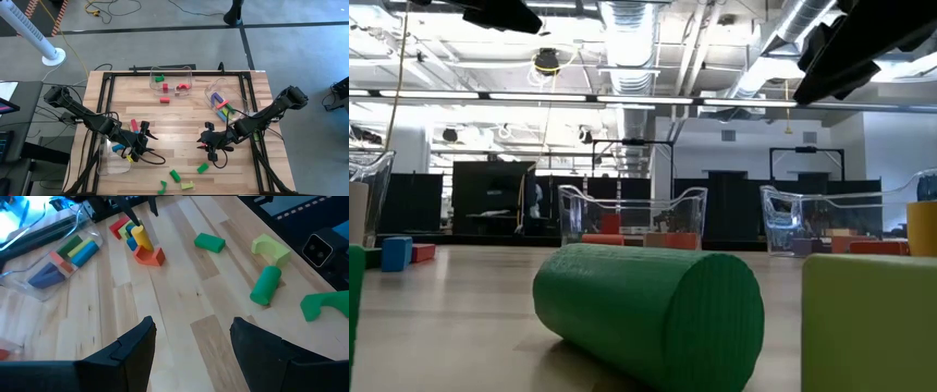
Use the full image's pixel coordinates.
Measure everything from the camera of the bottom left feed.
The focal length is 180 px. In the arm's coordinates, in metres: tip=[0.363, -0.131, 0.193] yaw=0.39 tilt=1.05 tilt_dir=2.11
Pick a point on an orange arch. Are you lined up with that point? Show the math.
Orange arch: at (149, 255)
Where the gripper would land, going straight down: (216, 387)
Gap right in the picture ≈ -0.107 m
Gap up in the picture ≈ 0.265 m
Picture right, in the arm's axes = (cos(yaw), sin(yaw)) = (cos(0.39), sin(0.39)) = (0.925, 0.380)
Picture up, in the arm's axes = (-sin(yaw), cos(yaw)) = (-0.380, 0.925)
Move = gap right × picture right + gap up × picture up = -0.107 × (0.925, 0.380) + 0.265 × (-0.380, 0.925) = (-0.200, 0.204) m
New position = tip + move = (0.363, -0.131) + (-0.200, 0.204) = (0.163, 0.073) m
Length of the move = √((-0.200)² + 0.204²) = 0.286 m
Lined up (within 0.02 m)? 0.286 ≥ 0.02, so no
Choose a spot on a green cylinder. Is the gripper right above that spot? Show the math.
Green cylinder: at (265, 284)
Where the gripper would land, going straight down: (216, 387)
Gap right in the picture ≈ 0.098 m
Gap up in the picture ≈ 0.131 m
Picture right, in the arm's axes = (cos(yaw), sin(yaw)) = (cos(0.39), sin(0.39)) = (0.925, 0.380)
Picture up, in the arm's axes = (-sin(yaw), cos(yaw)) = (-0.380, 0.925)
Move = gap right × picture right + gap up × picture up = 0.098 × (0.925, 0.380) + 0.131 × (-0.380, 0.925) = (0.041, 0.158) m
New position = tip + move = (0.363, -0.131) + (0.041, 0.158) = (0.404, 0.027) m
Length of the move = √(0.041² + 0.158²) = 0.163 m
Lined up (within 0.02 m)? 0.163 ≥ 0.02, so no
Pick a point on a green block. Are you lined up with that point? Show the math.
Green block: at (210, 242)
Where the gripper would land, going straight down: (216, 387)
Gap right in the picture ≈ 0.028 m (as if seen from straight overhead; perspective puts the point's pixel left of the landing spot)
Gap up in the picture ≈ 0.263 m
Picture right, in the arm's axes = (cos(yaw), sin(yaw)) = (cos(0.39), sin(0.39)) = (0.925, 0.380)
Picture up, in the arm's axes = (-sin(yaw), cos(yaw)) = (-0.380, 0.925)
Move = gap right × picture right + gap up × picture up = 0.028 × (0.925, 0.380) + 0.263 × (-0.380, 0.925) = (-0.074, 0.254) m
New position = tip + move = (0.363, -0.131) + (-0.074, 0.254) = (0.289, 0.123) m
Length of the move = √((-0.074)² + 0.254²) = 0.265 m
Lined up (within 0.02 m)? 0.265 ≥ 0.02, so no
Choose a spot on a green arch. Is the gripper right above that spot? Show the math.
Green arch: at (326, 303)
Where the gripper would land, going straight down: (216, 387)
Gap right in the picture ≈ 0.170 m
Gap up in the picture ≈ 0.092 m
Picture right, in the arm's axes = (cos(yaw), sin(yaw)) = (cos(0.39), sin(0.39)) = (0.925, 0.380)
Picture up, in the arm's axes = (-sin(yaw), cos(yaw)) = (-0.380, 0.925)
Move = gap right × picture right + gap up × picture up = 0.170 × (0.925, 0.380) + 0.092 × (-0.380, 0.925) = (0.122, 0.150) m
New position = tip + move = (0.363, -0.131) + (0.122, 0.150) = (0.485, 0.019) m
Length of the move = √(0.122² + 0.150²) = 0.193 m
Lined up (within 0.02 m)? 0.193 ≥ 0.02, so no
